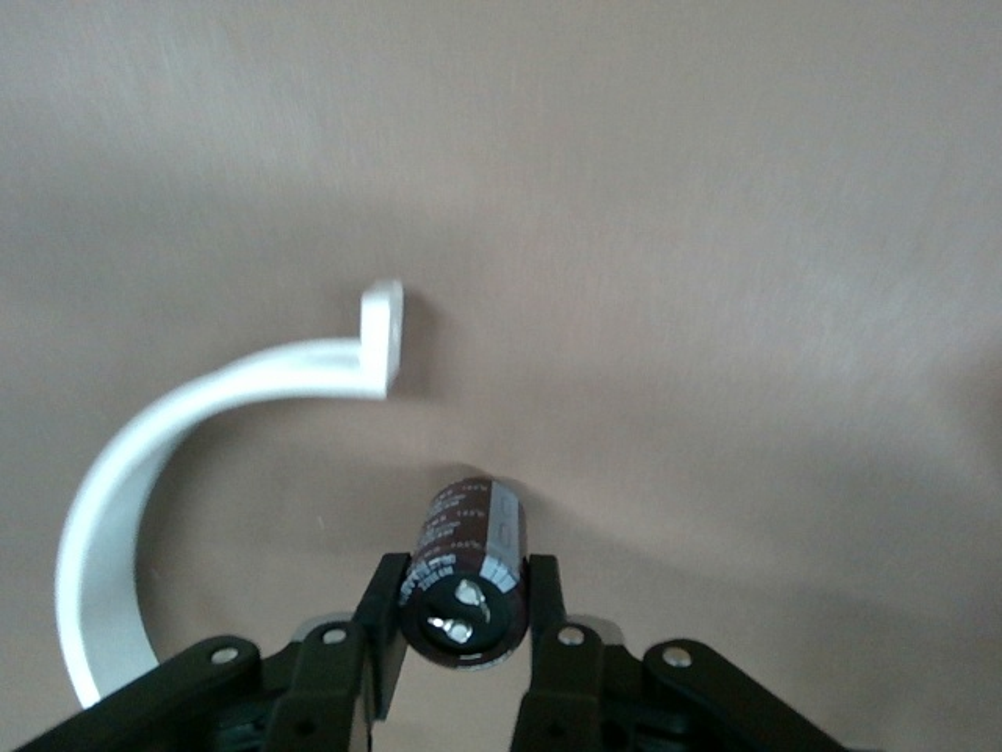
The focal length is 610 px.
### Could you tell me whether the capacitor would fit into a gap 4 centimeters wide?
yes

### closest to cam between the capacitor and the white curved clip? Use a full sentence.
Of the two, the capacitor and the white curved clip, the one nearest the camera is the capacitor.

